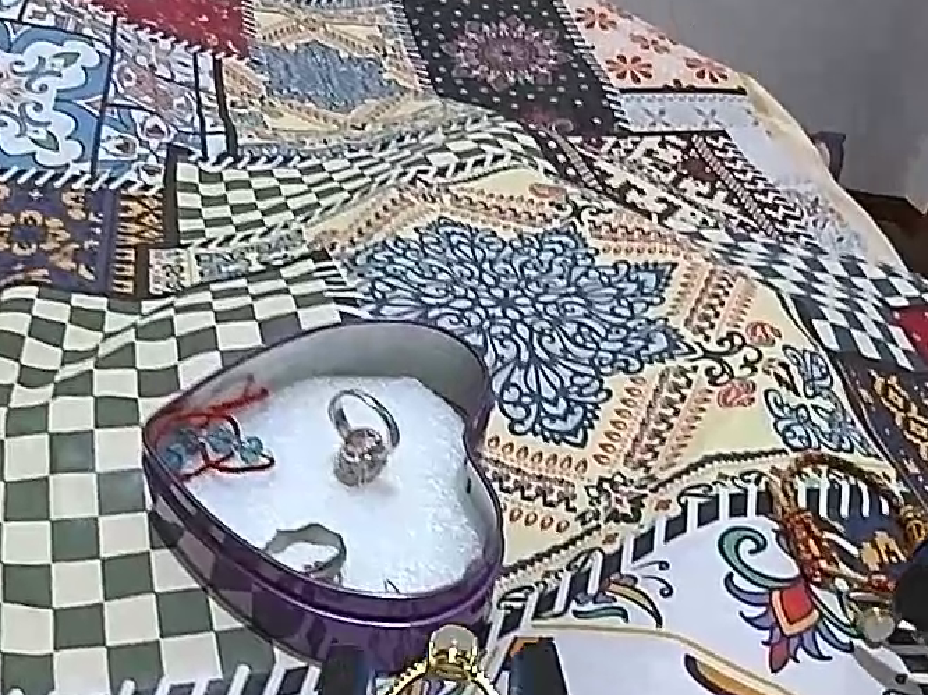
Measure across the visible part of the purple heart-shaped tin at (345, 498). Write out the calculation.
Physical span ≈ 9.1 cm
Edge pixels: (153, 514), (486, 488)
Span in the image = √((486 - 153)² + (514 - 488)²) = 334 px
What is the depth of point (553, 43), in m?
0.677
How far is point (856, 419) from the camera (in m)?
0.290
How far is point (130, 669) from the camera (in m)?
0.208
